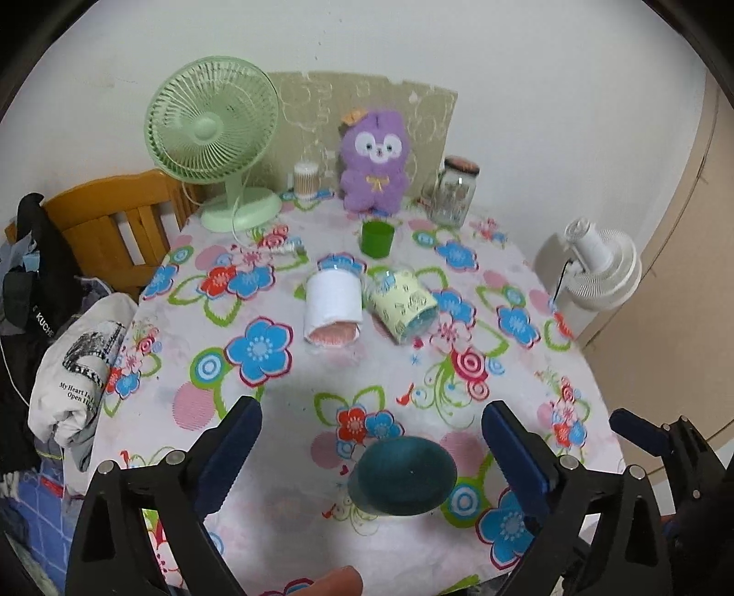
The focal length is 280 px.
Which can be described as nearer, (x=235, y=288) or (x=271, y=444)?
(x=271, y=444)

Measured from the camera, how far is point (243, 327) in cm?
33.7

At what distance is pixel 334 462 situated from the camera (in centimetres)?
24.8

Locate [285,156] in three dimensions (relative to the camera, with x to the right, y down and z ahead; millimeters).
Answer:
(-186, -361, 529)

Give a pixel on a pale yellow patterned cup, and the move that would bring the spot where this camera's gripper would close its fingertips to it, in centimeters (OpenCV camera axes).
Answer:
[404,304], offset (3.9, -5.2, 18.4)

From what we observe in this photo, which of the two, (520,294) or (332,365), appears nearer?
(332,365)

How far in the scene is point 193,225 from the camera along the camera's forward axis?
0.470 metres

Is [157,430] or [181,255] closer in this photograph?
[157,430]

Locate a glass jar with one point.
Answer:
(452, 190)

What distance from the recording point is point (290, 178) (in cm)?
56.5

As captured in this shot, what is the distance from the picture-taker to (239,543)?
0.177 metres

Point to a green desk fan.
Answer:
[213, 137]

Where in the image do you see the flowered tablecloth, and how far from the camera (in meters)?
(285, 390), 0.291 meters

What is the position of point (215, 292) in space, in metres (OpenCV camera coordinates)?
(-0.224, -0.040, 0.368)

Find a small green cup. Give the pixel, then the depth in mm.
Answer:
(376, 239), 430 mm

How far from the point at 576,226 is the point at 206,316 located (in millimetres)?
894

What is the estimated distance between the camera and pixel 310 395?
0.292m

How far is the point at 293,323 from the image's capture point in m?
0.351

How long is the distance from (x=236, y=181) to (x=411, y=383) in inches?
18.77

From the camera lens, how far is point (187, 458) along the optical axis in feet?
0.220

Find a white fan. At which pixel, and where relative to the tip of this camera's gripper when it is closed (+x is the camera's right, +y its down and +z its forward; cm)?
(596, 263), offset (65.8, -19.7, 48.1)

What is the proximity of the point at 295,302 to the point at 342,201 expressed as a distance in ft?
1.045

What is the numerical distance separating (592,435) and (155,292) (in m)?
0.691
